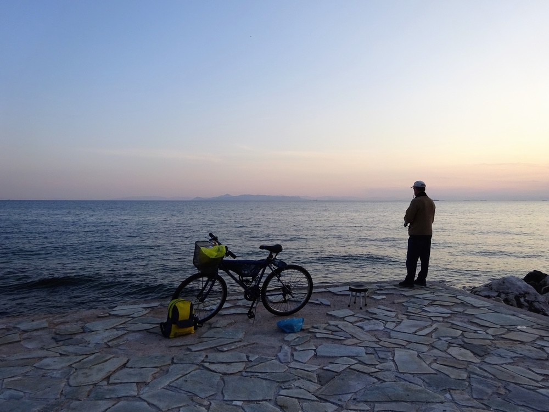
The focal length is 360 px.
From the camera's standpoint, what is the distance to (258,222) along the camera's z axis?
52062mm

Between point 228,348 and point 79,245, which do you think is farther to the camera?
point 79,245

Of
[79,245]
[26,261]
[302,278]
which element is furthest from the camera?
[79,245]

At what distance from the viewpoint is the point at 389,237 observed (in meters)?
32.4

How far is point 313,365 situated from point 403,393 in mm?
1110

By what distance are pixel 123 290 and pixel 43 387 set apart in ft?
32.8

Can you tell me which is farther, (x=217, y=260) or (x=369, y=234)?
(x=369, y=234)

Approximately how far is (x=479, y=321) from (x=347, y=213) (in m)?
73.8

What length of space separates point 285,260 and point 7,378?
15660 mm

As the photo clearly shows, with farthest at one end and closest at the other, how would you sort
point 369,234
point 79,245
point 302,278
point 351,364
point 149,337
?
point 369,234
point 79,245
point 302,278
point 149,337
point 351,364

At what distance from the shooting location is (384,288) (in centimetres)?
838

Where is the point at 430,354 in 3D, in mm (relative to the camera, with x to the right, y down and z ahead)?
(2031, 1937, 4738)

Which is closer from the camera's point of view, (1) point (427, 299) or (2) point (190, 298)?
(2) point (190, 298)

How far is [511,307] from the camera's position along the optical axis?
6992 millimetres

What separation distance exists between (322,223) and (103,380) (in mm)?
46696

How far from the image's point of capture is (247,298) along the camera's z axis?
6.14m

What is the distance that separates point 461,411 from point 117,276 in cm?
1498

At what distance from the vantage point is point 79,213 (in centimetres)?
7662

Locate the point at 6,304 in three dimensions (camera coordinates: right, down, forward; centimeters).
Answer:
(-845, 311, 1147)

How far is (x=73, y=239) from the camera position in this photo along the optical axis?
29531 millimetres

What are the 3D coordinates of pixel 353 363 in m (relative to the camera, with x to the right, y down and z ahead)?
(0.98, 1.94, 4.48)

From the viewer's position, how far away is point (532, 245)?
94.1ft

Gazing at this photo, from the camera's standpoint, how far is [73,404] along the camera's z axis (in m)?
3.49
